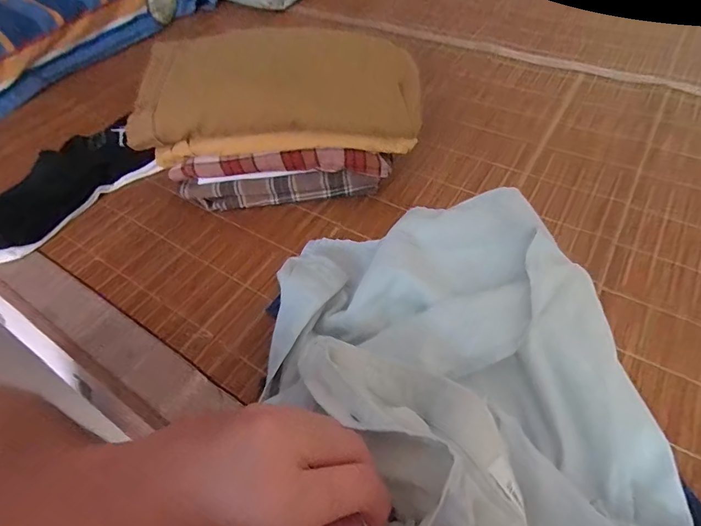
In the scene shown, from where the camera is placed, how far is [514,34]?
28.49 inches

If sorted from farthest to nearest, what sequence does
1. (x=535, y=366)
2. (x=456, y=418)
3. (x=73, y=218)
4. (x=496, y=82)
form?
(x=496, y=82) > (x=73, y=218) > (x=535, y=366) > (x=456, y=418)

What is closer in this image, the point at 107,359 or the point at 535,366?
the point at 535,366

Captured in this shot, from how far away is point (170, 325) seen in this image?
1.333 ft

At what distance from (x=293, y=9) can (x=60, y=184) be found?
61.1cm

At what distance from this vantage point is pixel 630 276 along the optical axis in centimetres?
40.7

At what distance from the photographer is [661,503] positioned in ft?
0.887

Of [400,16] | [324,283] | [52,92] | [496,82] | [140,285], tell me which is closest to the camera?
[324,283]

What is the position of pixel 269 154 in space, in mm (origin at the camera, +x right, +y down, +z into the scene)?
(-90, -121, 452)

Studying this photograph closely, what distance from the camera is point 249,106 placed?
1.444ft

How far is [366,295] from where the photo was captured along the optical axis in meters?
0.364

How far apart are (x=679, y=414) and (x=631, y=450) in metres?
0.073

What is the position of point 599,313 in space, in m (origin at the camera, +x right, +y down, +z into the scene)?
(0.224, 0.045, 0.366)

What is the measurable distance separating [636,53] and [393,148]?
513 mm

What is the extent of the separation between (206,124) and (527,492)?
1.387 feet

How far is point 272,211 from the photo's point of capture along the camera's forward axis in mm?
508

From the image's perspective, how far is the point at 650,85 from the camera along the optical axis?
60.4 cm

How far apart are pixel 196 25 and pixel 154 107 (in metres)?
0.598

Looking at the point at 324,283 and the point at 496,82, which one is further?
the point at 496,82

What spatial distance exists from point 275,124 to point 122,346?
0.275 meters

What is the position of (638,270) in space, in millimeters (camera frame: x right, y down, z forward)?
(291, 8, 410)

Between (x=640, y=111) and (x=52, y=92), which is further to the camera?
(x=52, y=92)

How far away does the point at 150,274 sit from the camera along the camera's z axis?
45.1 centimetres
